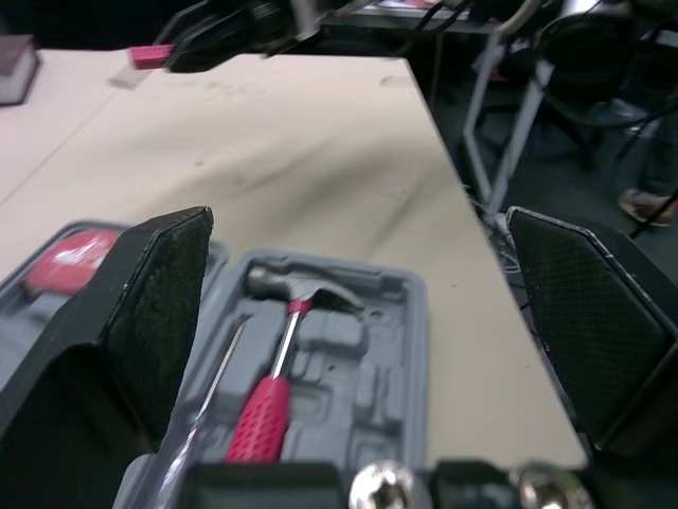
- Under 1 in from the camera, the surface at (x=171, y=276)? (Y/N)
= N
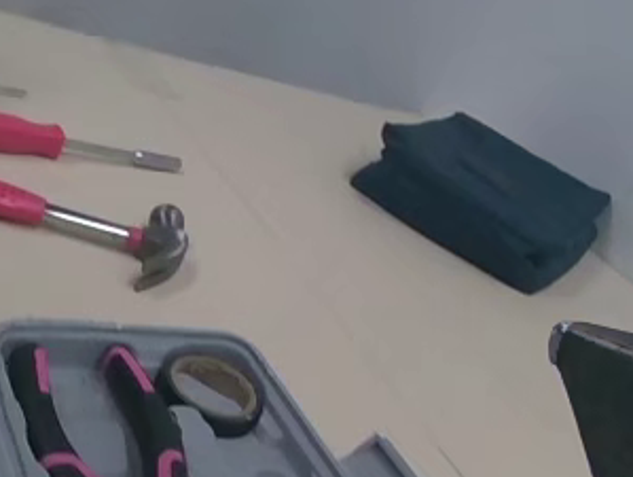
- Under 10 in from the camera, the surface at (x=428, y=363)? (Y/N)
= N
